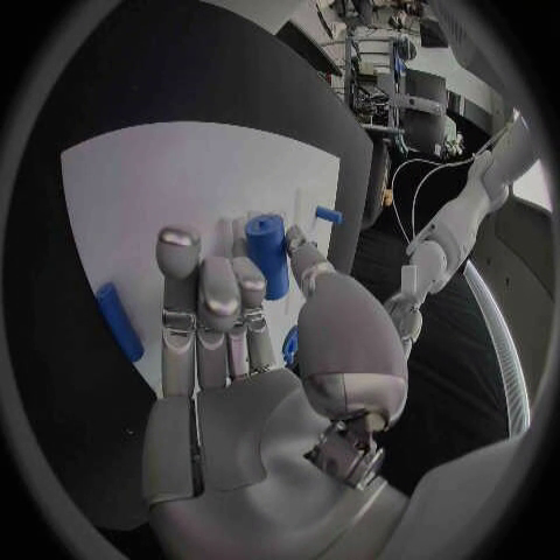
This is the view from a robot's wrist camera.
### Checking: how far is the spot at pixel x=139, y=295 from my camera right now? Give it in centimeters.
About 9.1 centimeters

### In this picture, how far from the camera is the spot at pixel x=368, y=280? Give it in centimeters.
About 142.6 centimeters

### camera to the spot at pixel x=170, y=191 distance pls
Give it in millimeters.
About 89 millimeters

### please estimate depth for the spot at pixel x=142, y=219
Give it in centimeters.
About 8.0 centimeters

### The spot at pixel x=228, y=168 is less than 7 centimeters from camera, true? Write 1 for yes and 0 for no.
0

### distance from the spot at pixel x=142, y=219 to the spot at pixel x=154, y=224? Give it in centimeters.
About 0.9 centimeters

